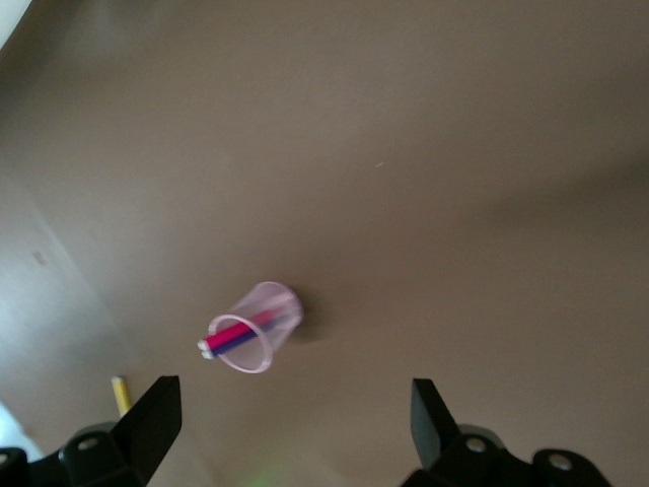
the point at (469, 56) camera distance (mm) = 363
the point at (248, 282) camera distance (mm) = 587
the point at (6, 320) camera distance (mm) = 966
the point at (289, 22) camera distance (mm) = 414
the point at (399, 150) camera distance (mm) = 423
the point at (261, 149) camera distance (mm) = 489
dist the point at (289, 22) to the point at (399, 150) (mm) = 179
